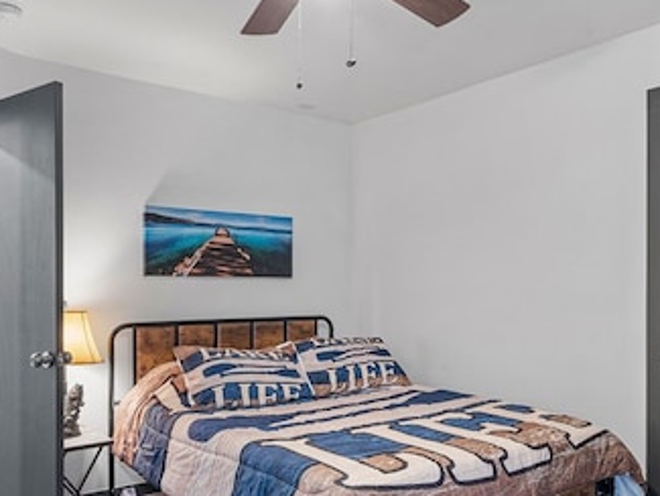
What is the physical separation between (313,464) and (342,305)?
2.71 m

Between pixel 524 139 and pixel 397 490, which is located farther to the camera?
pixel 524 139

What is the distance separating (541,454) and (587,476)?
340mm

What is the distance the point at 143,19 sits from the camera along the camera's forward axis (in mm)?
3243

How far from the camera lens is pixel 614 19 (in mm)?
3195

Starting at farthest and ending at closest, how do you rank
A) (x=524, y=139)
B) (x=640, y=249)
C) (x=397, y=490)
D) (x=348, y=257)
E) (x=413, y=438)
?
(x=348, y=257)
(x=524, y=139)
(x=640, y=249)
(x=413, y=438)
(x=397, y=490)

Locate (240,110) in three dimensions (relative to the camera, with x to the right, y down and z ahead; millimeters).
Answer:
(-625, -949, 4624)

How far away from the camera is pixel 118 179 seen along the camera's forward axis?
4.05 meters

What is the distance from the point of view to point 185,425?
3.11m

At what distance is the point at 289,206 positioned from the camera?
480 cm

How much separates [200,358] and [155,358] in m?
0.60

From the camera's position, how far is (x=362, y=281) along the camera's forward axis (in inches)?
196

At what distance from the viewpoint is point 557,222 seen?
3648 mm

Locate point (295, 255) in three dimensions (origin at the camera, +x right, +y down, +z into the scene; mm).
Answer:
(-254, 64, 4783)

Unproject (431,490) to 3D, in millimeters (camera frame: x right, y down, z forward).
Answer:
(364, 872, 2229)

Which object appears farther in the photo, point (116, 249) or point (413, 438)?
point (116, 249)

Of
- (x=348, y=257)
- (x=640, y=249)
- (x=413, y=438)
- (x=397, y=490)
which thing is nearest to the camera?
(x=397, y=490)

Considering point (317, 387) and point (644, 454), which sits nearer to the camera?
point (644, 454)

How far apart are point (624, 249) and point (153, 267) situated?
2.78 meters

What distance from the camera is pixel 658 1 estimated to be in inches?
118

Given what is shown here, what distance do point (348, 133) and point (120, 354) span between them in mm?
2438

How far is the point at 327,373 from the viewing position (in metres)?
3.85

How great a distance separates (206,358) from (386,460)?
1.51m
